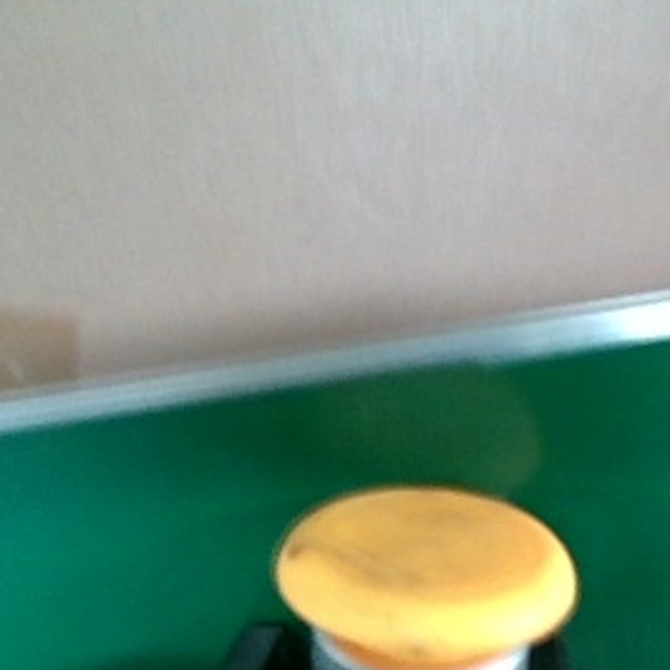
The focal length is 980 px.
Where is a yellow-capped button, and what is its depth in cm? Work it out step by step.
Position in the image: (426, 583)
Endpoints: (278, 584), (575, 584)
Apparent size = 575 - 278 = 297 px
True size ~ 3.8 cm
Distance = focal length * true size / apparent size = 980 * 3.8 / 297 = 12.5 cm
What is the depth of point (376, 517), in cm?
13.6
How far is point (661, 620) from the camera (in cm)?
15.2
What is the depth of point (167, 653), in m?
0.15
